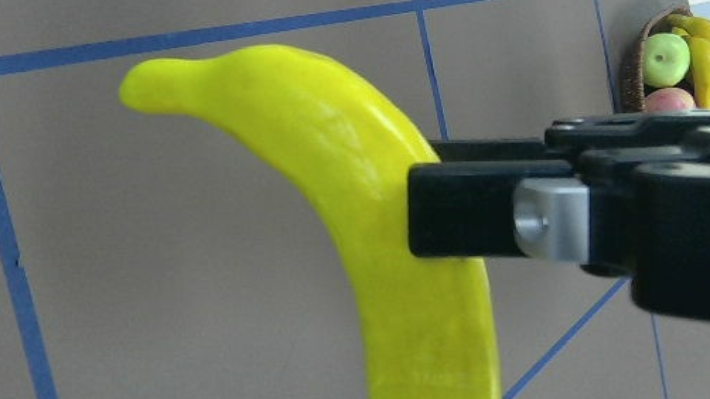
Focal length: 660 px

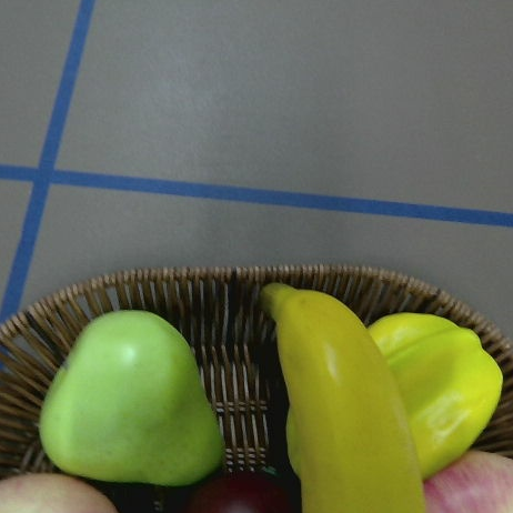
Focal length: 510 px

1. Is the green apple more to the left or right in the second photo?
Left
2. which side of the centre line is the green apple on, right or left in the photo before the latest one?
Right
